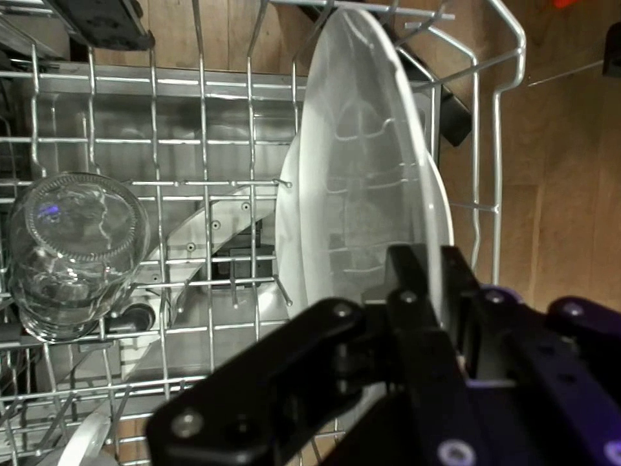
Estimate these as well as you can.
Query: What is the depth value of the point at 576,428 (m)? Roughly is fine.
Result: 0.07 m
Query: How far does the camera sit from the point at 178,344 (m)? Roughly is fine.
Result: 0.48 m
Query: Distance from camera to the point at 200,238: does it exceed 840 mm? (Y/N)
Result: N
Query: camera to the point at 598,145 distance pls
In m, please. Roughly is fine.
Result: 1.17 m
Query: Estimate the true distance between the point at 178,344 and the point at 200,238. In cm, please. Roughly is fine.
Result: 11 cm
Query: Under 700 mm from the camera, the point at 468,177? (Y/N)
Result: N
